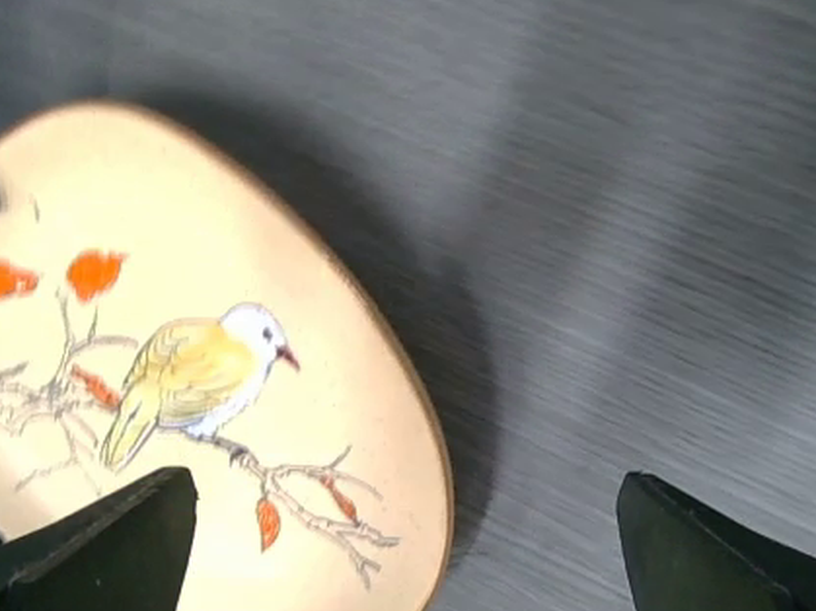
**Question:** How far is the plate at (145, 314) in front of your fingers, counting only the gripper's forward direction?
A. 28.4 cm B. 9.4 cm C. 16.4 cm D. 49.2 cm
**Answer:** B

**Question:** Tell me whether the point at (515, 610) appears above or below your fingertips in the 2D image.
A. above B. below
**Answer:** B

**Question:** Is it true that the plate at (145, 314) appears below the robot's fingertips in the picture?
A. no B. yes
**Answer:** A

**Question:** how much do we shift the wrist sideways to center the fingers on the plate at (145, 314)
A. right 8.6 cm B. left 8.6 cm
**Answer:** B

